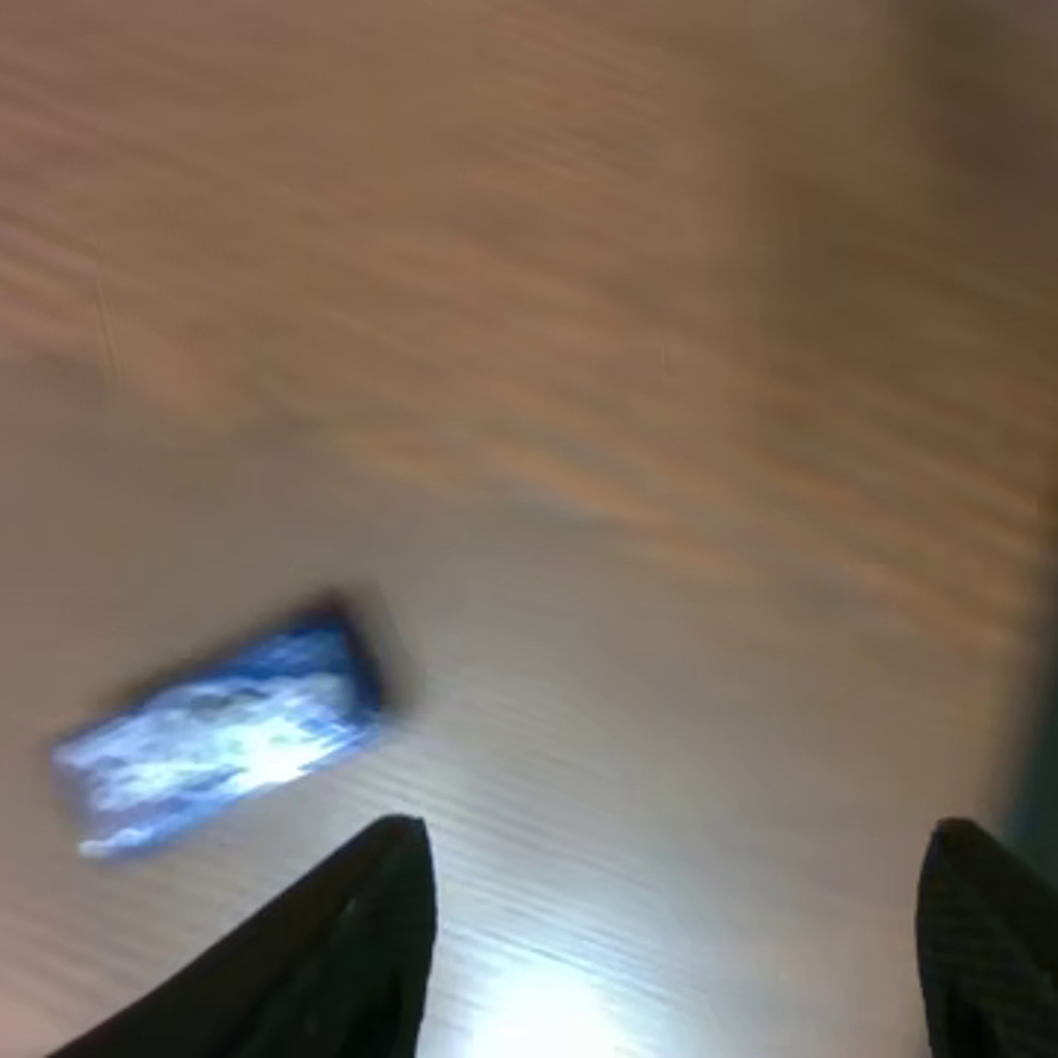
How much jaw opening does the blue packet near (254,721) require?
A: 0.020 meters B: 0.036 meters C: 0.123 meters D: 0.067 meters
B: 0.036 meters
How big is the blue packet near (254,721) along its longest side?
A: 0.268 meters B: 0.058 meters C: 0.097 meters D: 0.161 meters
C: 0.097 meters
